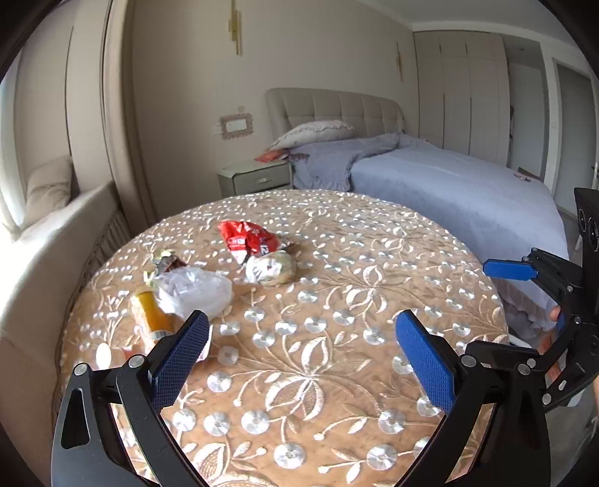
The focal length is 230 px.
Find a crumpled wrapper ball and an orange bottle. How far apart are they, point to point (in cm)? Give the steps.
Crumpled wrapper ball: pixel (270, 267), depth ≈ 27.3 cm
Orange bottle: pixel (152, 317), depth ≈ 19.8 cm
Offset across the image ≈ 12.8 cm
Depth offset = 27.3 − 19.8 = 7.5 cm
Total distance = √(offset across the image² + depth offset²) = √(12.8² + 7.5²) = 14.8 cm
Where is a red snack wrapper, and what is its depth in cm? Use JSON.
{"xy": [248, 238], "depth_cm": 31.1}
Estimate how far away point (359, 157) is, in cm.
123.3
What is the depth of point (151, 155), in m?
1.26
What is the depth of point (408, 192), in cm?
92.2
